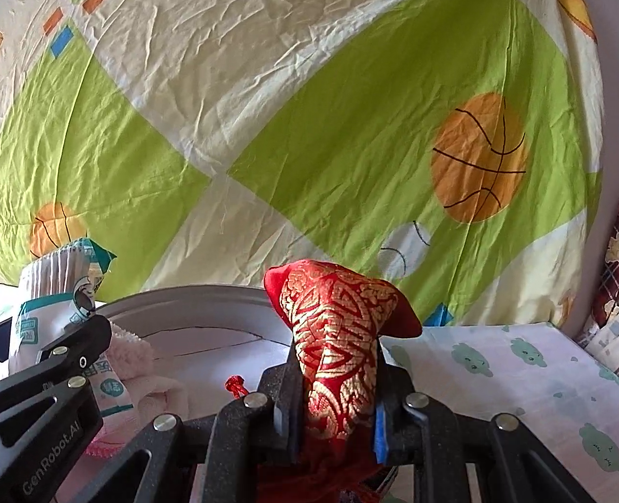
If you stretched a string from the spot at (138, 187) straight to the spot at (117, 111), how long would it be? Approx. 94mm.
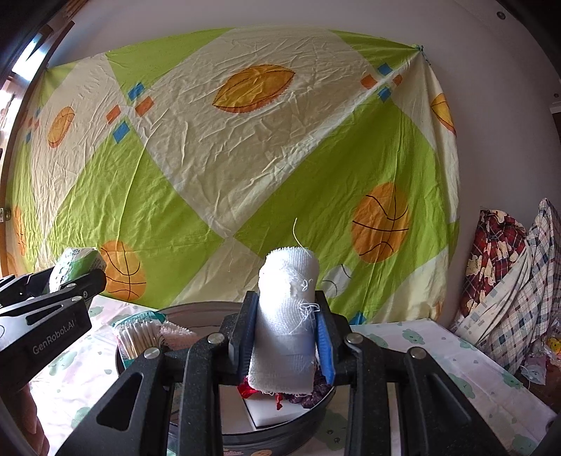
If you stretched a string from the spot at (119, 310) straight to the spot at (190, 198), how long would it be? Approx. 299mm.
